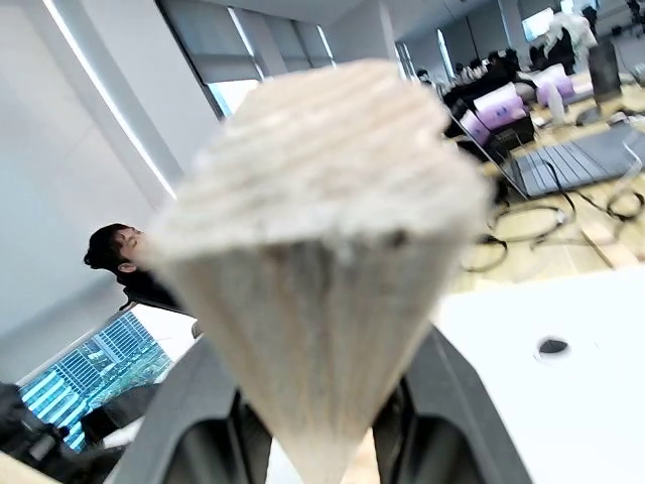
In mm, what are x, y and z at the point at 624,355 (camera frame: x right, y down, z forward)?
(270, 86, 270)

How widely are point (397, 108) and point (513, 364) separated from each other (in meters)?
0.348

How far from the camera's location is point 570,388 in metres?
0.270

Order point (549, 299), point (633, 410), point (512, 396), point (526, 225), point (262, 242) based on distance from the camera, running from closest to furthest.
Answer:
1. point (262, 242)
2. point (633, 410)
3. point (512, 396)
4. point (549, 299)
5. point (526, 225)

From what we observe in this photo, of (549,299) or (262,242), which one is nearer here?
(262,242)

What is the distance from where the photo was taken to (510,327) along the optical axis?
0.356 m

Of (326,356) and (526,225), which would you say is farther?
(526,225)

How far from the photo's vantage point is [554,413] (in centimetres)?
25.8

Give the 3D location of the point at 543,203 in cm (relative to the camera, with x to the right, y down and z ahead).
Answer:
(41.6, -10.5, 57.6)

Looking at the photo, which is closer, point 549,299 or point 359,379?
point 359,379

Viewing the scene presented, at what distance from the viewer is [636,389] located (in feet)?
0.797

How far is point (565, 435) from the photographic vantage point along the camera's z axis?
241 mm

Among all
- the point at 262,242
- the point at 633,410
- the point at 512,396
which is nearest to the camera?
the point at 262,242

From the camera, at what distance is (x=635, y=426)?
222 millimetres

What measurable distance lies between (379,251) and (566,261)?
0.498 metres

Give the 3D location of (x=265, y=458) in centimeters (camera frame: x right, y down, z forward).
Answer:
(-1.3, 4.6, 7.2)

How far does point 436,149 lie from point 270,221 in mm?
27

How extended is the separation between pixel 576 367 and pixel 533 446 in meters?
0.091

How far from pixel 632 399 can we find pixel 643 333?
0.078 meters

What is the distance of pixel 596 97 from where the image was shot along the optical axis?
1026 millimetres

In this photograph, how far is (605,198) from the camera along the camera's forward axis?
50.0 cm

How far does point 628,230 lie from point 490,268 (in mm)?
174

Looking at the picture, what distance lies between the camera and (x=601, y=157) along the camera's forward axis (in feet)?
2.033
